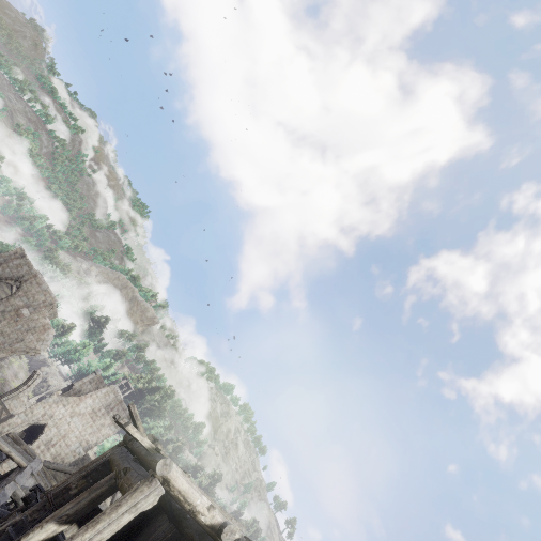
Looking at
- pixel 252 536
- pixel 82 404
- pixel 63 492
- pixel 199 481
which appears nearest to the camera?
pixel 63 492

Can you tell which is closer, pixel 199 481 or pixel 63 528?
pixel 63 528

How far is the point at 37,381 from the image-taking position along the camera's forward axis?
102 ft

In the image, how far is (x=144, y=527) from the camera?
9.56 meters

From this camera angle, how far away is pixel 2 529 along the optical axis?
8454 millimetres

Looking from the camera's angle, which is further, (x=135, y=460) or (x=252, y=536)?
(x=252, y=536)

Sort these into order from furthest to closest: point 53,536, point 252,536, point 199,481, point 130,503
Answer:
point 252,536
point 199,481
point 53,536
point 130,503

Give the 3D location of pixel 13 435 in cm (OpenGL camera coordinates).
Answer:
(-1700, -1117, -2359)

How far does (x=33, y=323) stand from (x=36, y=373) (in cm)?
449

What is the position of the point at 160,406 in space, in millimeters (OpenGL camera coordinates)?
(-23613, -30250, -75066)

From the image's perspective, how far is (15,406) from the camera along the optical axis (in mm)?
29864

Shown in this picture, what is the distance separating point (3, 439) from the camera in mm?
21668

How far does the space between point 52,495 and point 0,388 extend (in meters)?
47.0

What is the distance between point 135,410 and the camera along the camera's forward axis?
9.60 metres

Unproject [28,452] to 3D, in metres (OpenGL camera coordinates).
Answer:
(-16.12, -12.39, -23.59)

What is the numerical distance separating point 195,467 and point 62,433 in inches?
1615

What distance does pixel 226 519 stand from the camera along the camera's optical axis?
266 inches

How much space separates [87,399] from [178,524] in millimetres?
28367

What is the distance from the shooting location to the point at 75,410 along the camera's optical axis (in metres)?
31.6

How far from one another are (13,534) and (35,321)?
1124 inches

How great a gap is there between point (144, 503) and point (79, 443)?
30.9 metres

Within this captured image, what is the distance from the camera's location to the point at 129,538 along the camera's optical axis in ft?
31.0

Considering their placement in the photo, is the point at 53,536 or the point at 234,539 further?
the point at 53,536
